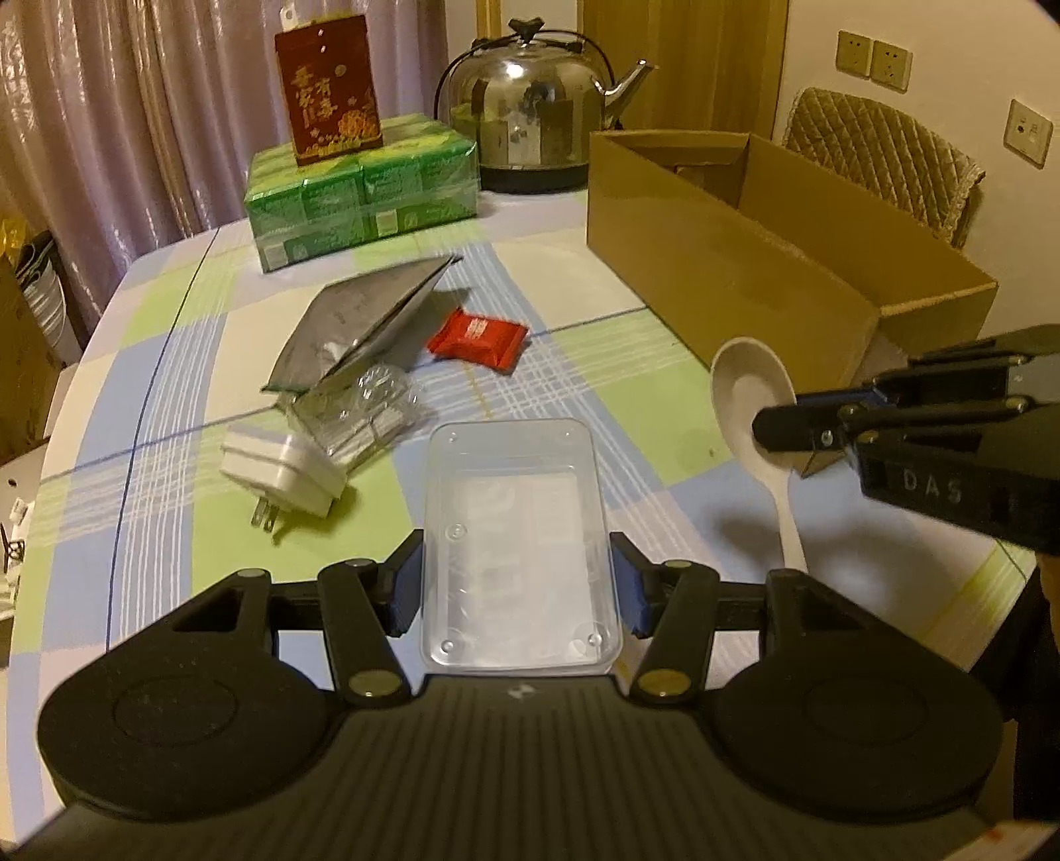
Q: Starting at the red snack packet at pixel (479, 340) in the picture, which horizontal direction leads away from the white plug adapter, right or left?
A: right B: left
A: A
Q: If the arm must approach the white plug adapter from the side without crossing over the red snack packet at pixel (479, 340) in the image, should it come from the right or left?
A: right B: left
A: B
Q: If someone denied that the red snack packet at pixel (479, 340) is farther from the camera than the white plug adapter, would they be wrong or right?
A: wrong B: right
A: A
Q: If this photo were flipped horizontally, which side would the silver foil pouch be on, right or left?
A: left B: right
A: B
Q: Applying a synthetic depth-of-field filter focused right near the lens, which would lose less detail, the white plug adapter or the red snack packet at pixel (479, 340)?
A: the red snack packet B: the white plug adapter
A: B
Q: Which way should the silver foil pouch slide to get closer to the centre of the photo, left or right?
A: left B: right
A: B
